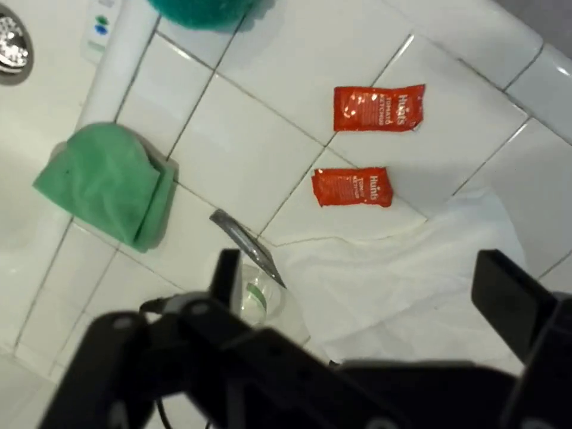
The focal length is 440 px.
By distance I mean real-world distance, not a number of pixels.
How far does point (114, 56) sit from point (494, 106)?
1.058 feet

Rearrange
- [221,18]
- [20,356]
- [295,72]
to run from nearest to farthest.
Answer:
[221,18] < [295,72] < [20,356]

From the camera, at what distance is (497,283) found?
0.145 meters

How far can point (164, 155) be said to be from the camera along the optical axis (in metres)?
0.422

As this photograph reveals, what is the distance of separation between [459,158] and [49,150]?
41.2 cm

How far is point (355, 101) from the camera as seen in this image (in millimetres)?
364

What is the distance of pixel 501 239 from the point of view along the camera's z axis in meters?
0.396

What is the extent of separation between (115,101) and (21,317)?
0.341 m

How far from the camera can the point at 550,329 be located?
0.100m

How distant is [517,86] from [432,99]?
0.062 m

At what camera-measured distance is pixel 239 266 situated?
147mm

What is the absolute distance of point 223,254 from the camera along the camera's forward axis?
150 millimetres

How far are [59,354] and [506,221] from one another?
55.9 centimetres

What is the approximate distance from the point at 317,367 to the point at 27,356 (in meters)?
0.639

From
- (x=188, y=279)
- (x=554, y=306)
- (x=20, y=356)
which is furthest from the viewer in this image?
(x=20, y=356)

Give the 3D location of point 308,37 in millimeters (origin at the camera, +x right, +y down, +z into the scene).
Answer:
(18, -142, 351)

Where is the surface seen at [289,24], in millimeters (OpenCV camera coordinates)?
(2, -152, 349)

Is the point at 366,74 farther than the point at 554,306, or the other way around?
the point at 366,74

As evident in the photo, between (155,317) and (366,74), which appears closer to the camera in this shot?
(366,74)

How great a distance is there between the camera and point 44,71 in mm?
430

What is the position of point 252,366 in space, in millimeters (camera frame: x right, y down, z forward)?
(-7, 30, 86)

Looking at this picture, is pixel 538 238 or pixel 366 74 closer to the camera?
pixel 366 74

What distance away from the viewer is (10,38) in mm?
429
